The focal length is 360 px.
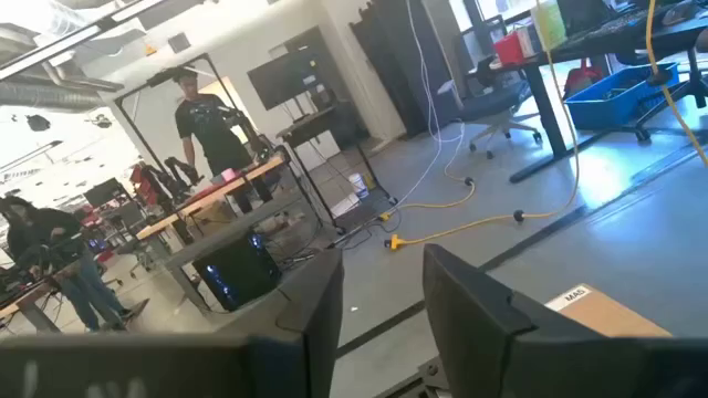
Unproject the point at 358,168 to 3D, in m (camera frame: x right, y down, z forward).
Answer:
(0.083, -0.350, 4.097)

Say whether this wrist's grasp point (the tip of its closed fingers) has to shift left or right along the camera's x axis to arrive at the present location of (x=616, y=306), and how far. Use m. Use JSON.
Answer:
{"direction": "right", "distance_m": 0.205}

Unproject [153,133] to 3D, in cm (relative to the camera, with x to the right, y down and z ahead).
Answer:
(-228.5, -76.0, 408.8)

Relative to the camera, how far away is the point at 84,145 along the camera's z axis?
4.006 meters

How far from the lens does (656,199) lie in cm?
160.3

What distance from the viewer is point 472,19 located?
10.780ft

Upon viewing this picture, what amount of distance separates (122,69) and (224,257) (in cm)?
294.9

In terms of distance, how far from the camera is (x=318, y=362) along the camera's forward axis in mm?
68

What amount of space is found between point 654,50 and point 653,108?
1.444m

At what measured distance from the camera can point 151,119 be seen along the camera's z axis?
160.10 inches

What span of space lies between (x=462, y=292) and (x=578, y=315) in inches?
11.22

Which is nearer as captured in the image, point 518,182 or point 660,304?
point 660,304

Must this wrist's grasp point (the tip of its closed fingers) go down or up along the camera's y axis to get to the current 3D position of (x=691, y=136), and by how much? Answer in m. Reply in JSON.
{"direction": "up", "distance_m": 0.344}

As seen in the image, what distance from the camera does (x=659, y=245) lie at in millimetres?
1369

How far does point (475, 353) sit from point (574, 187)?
7.463ft

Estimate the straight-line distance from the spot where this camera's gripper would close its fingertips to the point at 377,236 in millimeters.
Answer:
2537

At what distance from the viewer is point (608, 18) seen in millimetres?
1443

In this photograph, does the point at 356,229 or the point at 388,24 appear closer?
the point at 356,229

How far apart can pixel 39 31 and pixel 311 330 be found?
4.265 m

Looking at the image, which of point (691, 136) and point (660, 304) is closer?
point (660, 304)

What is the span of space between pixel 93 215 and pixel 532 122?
174.94 inches

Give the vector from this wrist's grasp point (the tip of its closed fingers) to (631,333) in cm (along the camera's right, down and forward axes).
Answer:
(19.6, 8.1, 15.2)

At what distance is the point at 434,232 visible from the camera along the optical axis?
2.272 meters

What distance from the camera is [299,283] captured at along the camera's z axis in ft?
0.240

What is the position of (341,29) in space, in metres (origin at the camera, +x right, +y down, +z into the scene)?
(-0.132, -2.152, 4.506)

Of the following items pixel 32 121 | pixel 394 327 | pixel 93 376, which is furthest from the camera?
pixel 32 121

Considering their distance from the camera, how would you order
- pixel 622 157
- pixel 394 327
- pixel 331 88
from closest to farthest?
pixel 394 327 < pixel 622 157 < pixel 331 88
